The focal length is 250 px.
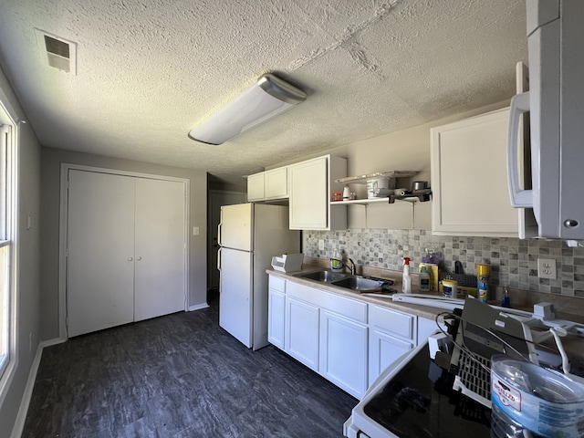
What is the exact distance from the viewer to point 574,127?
19.6 inches

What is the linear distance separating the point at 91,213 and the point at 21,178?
53.6 inches

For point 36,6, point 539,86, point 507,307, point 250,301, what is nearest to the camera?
point 539,86

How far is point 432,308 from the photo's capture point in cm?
152

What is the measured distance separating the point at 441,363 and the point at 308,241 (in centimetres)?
218

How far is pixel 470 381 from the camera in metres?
0.76

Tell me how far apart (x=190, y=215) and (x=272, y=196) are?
1.53 meters

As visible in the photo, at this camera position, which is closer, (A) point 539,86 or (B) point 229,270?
(A) point 539,86

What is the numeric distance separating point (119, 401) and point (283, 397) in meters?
1.27

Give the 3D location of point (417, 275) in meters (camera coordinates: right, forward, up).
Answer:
(1.04, 2.05, -0.47)

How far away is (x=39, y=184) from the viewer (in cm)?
261

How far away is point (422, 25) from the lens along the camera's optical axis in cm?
102

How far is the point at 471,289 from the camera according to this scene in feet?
5.68

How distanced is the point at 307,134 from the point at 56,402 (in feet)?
9.66

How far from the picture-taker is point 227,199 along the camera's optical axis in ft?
16.7

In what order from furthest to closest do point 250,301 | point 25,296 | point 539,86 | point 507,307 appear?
1. point 250,301
2. point 25,296
3. point 507,307
4. point 539,86

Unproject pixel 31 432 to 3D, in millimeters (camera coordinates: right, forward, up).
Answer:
(-1701, 1614, -1397)

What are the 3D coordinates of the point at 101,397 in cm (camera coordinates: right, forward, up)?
(-150, 195, -141)

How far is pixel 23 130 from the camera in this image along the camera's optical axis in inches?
71.2

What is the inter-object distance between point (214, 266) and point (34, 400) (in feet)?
10.2

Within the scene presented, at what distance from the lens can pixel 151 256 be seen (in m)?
3.40

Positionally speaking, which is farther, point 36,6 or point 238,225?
point 238,225

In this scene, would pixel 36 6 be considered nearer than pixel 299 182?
Yes
